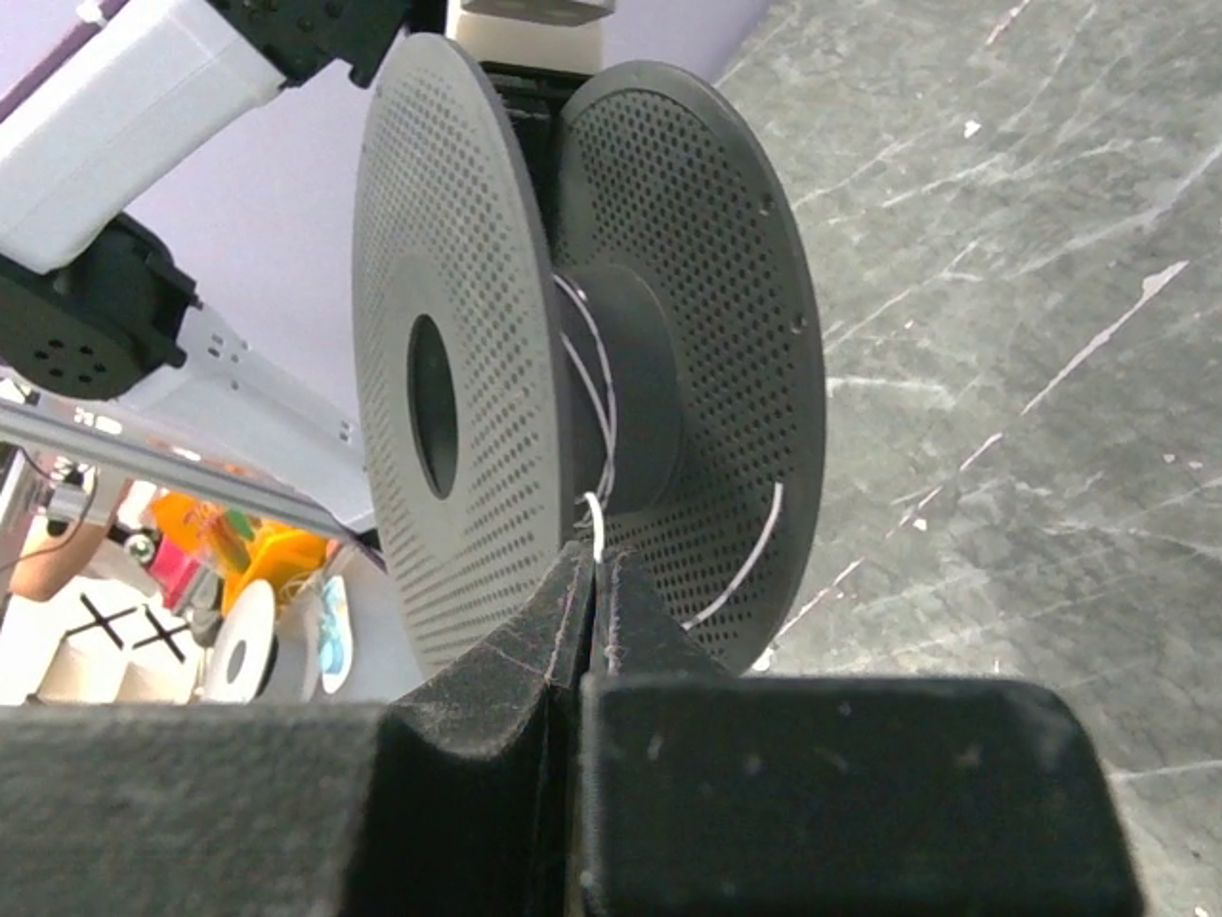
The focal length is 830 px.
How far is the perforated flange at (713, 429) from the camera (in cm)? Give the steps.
Real span ≈ 16.6 cm
Opposite edges: (640, 63), (759, 653)
Span in pixels = √((759 - 640)² + (653 - 63)²) = 602 px
Depth = focal length · real span / span in pixels = 830 · 16.6 / 602 = 22.9 cm
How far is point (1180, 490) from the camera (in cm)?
35.6
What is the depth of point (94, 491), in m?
1.011
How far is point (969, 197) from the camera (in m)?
0.501
